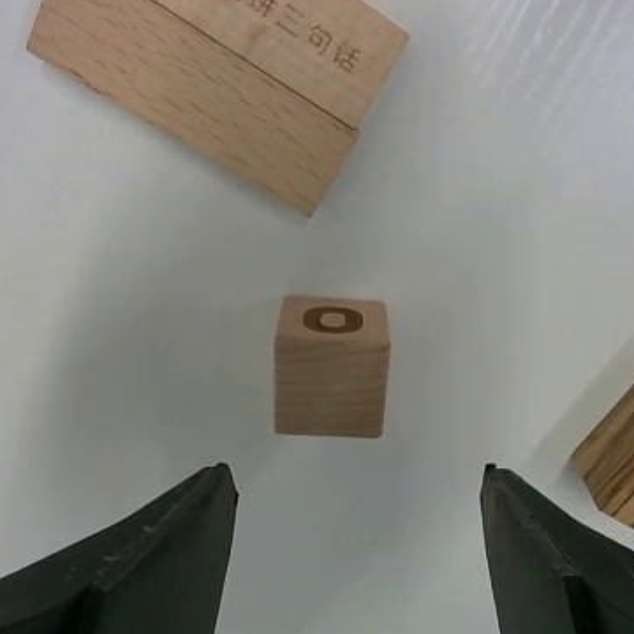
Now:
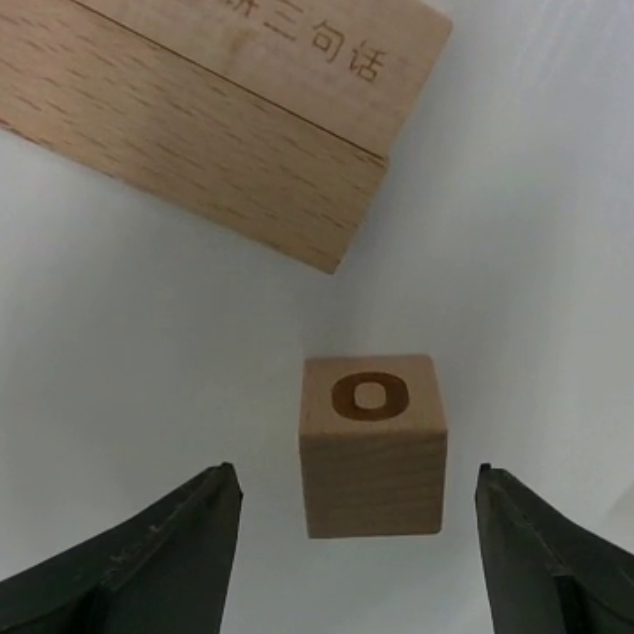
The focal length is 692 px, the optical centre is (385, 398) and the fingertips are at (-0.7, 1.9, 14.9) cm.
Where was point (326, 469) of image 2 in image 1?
[292, 369]
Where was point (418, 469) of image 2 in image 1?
[365, 376]
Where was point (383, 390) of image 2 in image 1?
[343, 317]
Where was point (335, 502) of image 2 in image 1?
[297, 400]
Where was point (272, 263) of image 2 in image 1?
[266, 211]
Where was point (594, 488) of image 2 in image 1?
[517, 435]
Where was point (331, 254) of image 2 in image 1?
[311, 200]
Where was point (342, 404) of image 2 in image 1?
[310, 321]
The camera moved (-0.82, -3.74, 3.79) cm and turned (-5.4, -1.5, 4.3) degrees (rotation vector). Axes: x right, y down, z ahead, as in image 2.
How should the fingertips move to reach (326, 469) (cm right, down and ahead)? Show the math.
Match in image 1: (292, 369)
Lens distortion: small
Without the rotation = (292, 369) rotated by (5.4, 1.5, -4.3) degrees = (305, 310)
Parallax in y = 310 - 469 = -159 px
Pixels from centre = 310 - 398 = -88 px
Depth = (focal length * move down - pixels from centre * move ahead) / parallax = (692 * (-3.74) - (-88) * 3.79) / (-159) = (-2588.08 - (-333.52)) / (-159) = -2254.56 / (-159) = 14.2 cm
Right of the camera = (x - centre x) * depth / focal length = (326 - 385) * 14.2 / 692 = -1.2 cm
Down from the camera = (y - centre y) * depth / focal length = (469 - 398) * 14.2 / 692 = 1.5 cm
From the fingertips = (right, down, depth) - fingertips = (-1.2, 1.5, 14.2) - (-0.7, 1.9, 14.9) = (-0.5, -0.4, -0.7) cm
Is that point where the fingertips would close? yes
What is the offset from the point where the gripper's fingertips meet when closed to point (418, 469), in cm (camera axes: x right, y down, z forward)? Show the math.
Match in image 1: (365, 376)
Lens distortion: small
Without the rotation = (365, 376) rotated by (5.4, 1.5, -4.3) degrees = (379, 311)
Parallax in y = 311 - 469 = -158 px
Pixels from centre = 311 - 398 = -87 px
Depth = (focal length * move down - pixels from centre * move ahead) / parallax = (692 * (-3.74) - (-87) * 3.79) / (-158) = (-2588.08 - (-329.73)) / (-158) = -2258.35 / (-158) = 14.3 cm
Right of the camera = (x - centre x) * depth / focal length = (418 - 385) * 14.3 / 692 = 0.7 cm
Down from the camera = (y - centre y) * depth / focal length = (469 - 398) * 14.3 / 692 = 1.5 cm
From the fingertips = (right, down, depth) - fingertips = (0.7, 1.5, 14.3) - (-0.7, 1.9, 14.9) = (1.4, -0.4, -0.6) cm
Is that point where the fingertips would close? yes
